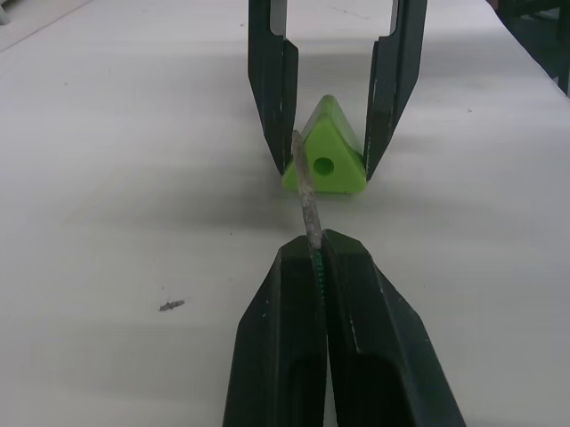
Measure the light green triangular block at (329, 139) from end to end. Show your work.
True size ≈ 3.7 cm
Edge pixels: (320, 99), (342, 192)
Size in the image = √((342 - 320)² + (192 - 99)²) = 96 px
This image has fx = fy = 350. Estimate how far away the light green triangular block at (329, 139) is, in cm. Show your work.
Depth = focal length × true size / size in the image = 350 × 3.7 / 96 = 13.5 cm
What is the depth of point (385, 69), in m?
0.116
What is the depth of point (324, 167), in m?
0.134
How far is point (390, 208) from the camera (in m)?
0.129
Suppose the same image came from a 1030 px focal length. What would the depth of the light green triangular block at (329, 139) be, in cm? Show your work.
Depth = focal length × true size / size in the image = 1030 × 3.7 / 96 = 39.7 cm
